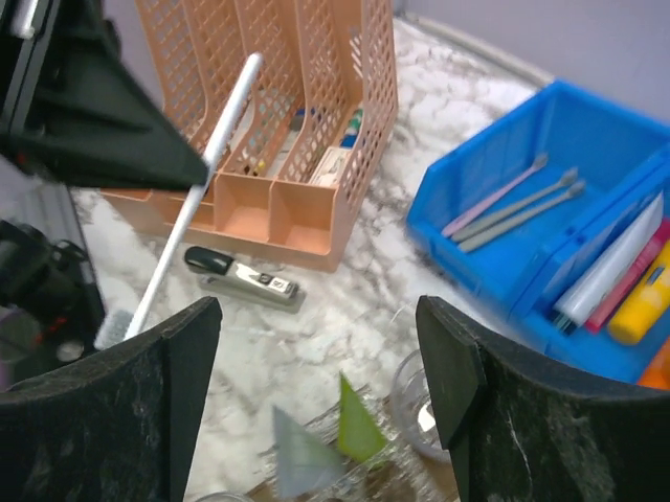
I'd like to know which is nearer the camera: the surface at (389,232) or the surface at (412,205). the surface at (412,205)
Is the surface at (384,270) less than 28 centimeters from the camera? no
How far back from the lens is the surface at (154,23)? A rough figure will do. 57 centimeters
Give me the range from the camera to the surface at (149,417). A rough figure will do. 9 centimeters
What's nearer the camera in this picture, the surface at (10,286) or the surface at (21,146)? the surface at (21,146)
